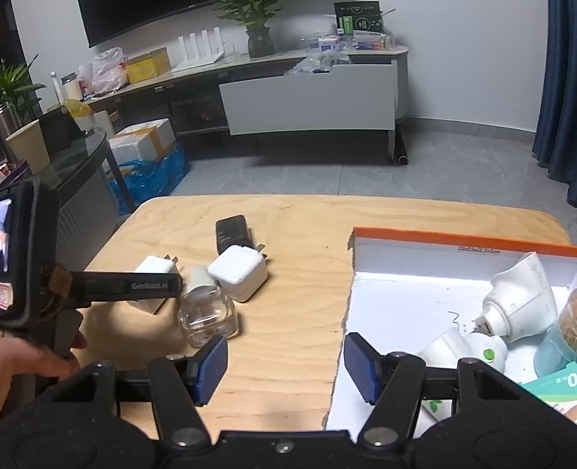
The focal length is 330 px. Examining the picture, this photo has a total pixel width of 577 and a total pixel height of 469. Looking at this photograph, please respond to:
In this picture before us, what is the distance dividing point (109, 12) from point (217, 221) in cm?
171.0

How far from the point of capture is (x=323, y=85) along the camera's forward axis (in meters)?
1.012

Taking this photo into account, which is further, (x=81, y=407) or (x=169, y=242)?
(x=169, y=242)

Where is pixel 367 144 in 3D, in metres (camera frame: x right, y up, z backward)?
(0.340, 0.394, -1.374)

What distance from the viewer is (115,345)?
0.838 feet

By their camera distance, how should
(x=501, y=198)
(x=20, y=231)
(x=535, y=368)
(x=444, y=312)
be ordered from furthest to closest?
(x=501, y=198) > (x=444, y=312) > (x=535, y=368) > (x=20, y=231)

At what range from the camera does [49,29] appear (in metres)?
1.381

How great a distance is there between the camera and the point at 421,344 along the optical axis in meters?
0.219

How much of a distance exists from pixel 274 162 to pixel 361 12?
0.754m

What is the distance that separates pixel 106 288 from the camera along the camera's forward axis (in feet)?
0.634

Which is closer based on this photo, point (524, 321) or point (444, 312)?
point (524, 321)

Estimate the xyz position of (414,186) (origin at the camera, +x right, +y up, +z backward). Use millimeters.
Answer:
(440, 174, -1092)

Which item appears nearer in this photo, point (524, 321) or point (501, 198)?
point (524, 321)

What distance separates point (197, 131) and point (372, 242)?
1249mm

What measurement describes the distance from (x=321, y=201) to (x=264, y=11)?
3.633 feet

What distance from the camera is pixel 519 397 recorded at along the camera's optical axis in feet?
0.191

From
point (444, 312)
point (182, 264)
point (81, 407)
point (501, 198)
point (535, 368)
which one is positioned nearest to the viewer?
point (81, 407)

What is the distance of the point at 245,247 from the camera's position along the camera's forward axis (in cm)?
29.7

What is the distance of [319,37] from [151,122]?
0.782 m

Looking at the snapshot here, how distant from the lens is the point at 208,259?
1.093ft

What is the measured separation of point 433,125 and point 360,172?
59.1cm

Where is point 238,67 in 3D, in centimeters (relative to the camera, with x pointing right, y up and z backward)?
(-18.6, 63.6, -112.4)

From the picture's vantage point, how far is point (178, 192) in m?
1.272
